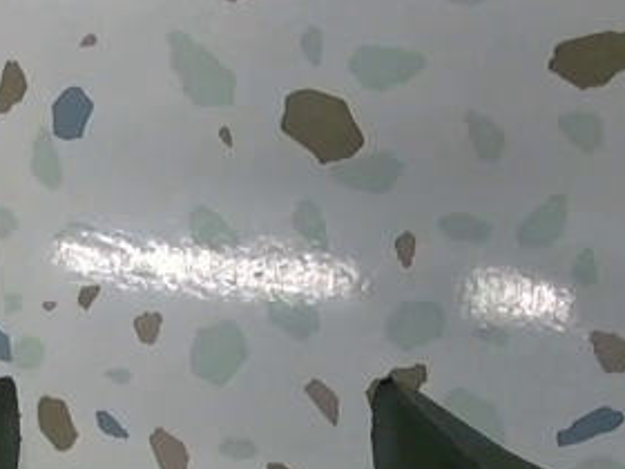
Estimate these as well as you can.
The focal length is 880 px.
How far from the camera would you say the spot at pixel (476, 108) is? Answer: Approximately 0.203 m.
Along the optical axis, what's the offset from the spot at pixel (568, 173) to the spot at pixel (139, 467)? Answer: Approximately 0.061 m.
Which is nearer in depth, the spot at pixel (478, 425) or the spot at pixel (619, 5)? Answer: The spot at pixel (619, 5).
What's the range from the camera to the spot at pixel (126, 224)? Answer: Approximately 0.240 m.
i need the depth for the spot at pixel (467, 318) Answer: Approximately 0.216 m.
